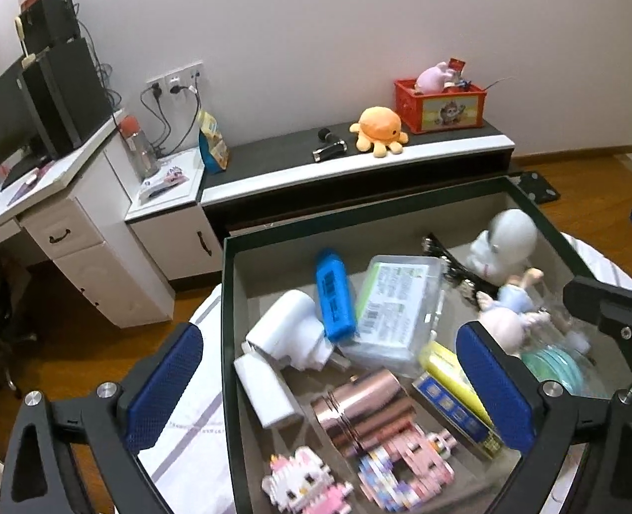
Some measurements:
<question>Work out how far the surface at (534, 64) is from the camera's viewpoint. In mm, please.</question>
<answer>About 1018 mm</answer>
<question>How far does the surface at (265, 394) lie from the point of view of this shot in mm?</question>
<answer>About 174 mm</answer>
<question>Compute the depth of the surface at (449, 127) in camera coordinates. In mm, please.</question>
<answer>About 1030 mm</answer>
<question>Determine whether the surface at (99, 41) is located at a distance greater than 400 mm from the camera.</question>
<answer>Yes</answer>
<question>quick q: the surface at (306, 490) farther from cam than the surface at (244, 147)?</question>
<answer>No</answer>
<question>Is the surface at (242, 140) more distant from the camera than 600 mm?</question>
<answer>Yes</answer>
